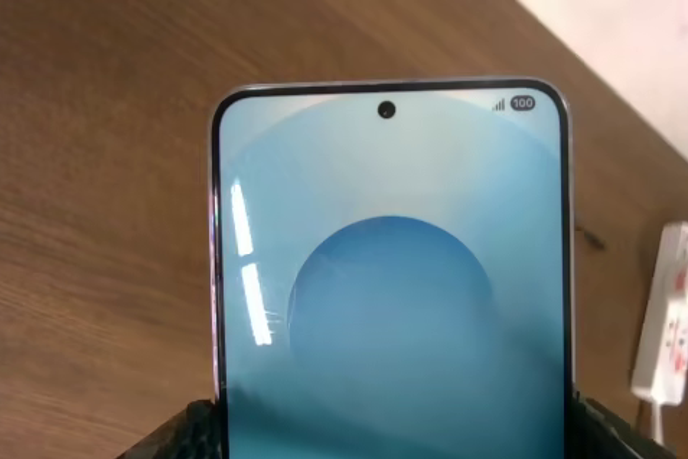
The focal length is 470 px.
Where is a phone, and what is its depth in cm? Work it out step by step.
Location: (391, 192)
Endpoints: (214, 298), (570, 298)
Apparent span = 570 - 214 = 356 px
True span ≈ 7.0 cm
Depth = focal length × true span / apparent span = 470 × 7.0 / 356 = 9.2 cm
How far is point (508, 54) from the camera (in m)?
0.460
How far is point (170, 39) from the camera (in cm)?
31.0
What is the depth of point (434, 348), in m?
0.092
